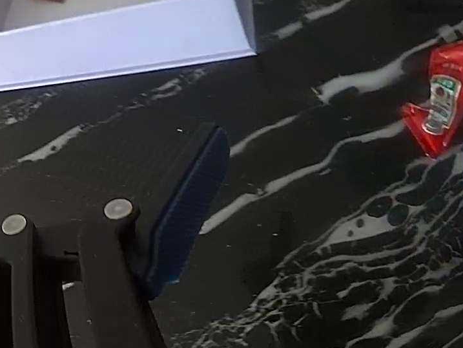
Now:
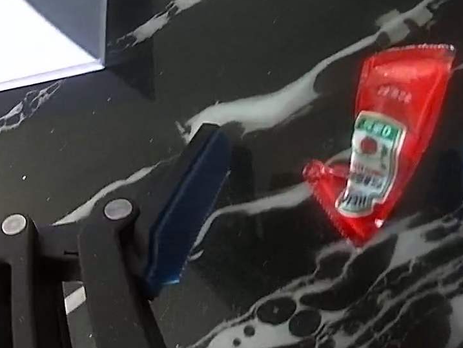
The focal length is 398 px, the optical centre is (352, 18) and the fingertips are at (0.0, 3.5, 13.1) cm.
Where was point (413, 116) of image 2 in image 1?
out of view
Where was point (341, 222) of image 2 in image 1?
[424, 142]
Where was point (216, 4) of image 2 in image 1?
[334, 17]
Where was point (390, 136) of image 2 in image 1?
[452, 88]
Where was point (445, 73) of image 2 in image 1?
out of view
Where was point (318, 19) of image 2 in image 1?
[401, 28]
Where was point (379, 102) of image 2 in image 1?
[444, 70]
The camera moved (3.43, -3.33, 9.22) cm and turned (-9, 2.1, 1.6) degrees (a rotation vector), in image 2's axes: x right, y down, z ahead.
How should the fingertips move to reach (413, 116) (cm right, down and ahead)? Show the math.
In image 1: out of view, so can't triangulate
Depth by eye ≈ 12.0 cm
Right of the camera ≈ 1.9 cm
Down from the camera ≈ 3.1 cm
From the fingertips = (right, down, depth) - fingertips = (1.9, 3.1, 12.0) - (0.0, 3.5, 13.1) = (1.9, -0.4, -1.1) cm
If I closed now, would that point be between the fingertips? yes
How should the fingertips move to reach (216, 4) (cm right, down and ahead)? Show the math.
In image 1: (334, 17)
Lens distortion: small
Corrected for the turn = (334, 17) rotated by (9, -2.1, -1.6) degrees = (318, -45)
Shift in x = 318 - 216 = 102 px
Pixels from centre = 318 - 352 = -34 px
Depth = (focal length × move right - pixels from centre × move ahead) / shift = (398 × 3.43 - (-34) × 9.22) / 102 = (1365.14 - (-313.48)) / 102 = 1678.62 / 102 = 16.5 cm
Right of the camera ≈ -5.9 cm
Down from the camera ≈ -0.6 cm
From the fingertips = (right, down, depth) - fingertips = (-5.9, -0.6, 16.5) - (0.0, 3.5, 13.1) = (-5.9, -4.1, 3.4) cm
If I closed now, would that point be between the fingertips? no
